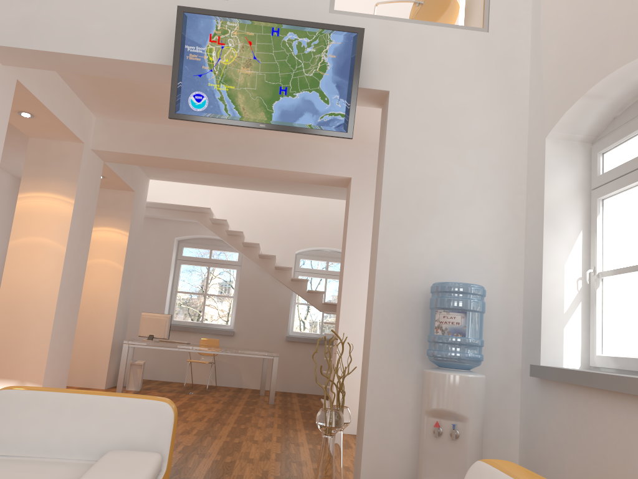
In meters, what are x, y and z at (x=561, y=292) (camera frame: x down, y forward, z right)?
(0.37, 3.84, 1.68)

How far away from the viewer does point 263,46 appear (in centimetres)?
410

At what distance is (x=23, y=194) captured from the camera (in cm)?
626

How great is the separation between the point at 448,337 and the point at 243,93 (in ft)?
7.54

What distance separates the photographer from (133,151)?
21.8ft

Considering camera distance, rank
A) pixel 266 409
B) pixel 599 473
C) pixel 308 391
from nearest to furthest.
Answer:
1. pixel 599 473
2. pixel 266 409
3. pixel 308 391

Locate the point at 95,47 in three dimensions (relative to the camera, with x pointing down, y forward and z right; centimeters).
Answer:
(-147, 425, -172)

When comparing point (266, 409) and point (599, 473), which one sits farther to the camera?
point (266, 409)

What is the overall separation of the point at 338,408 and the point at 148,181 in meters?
6.38

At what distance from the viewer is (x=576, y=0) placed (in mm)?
3774

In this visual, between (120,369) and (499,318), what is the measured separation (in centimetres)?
566

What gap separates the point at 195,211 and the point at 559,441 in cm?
752

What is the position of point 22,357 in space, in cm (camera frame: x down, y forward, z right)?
(128, 597, -320)

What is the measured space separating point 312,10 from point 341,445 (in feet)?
11.1

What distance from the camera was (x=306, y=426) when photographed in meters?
6.46

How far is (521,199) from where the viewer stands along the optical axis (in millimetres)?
4257

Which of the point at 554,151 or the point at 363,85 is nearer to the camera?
the point at 554,151

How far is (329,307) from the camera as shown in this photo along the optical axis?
9.74 m

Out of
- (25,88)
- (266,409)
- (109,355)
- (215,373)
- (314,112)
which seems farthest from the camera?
(215,373)

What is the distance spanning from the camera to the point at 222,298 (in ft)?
40.6

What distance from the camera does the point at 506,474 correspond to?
6.10 ft

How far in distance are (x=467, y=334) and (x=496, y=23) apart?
258cm

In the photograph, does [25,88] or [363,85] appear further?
[25,88]
